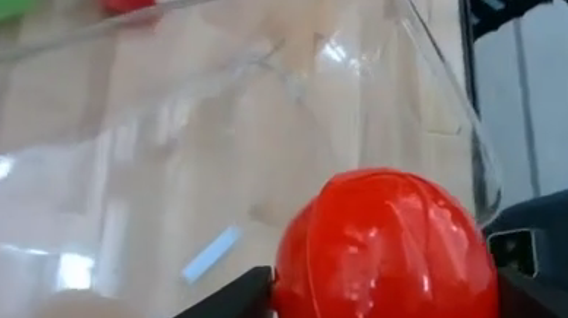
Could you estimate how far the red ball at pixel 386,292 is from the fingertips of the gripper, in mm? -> Distance is 26 mm.
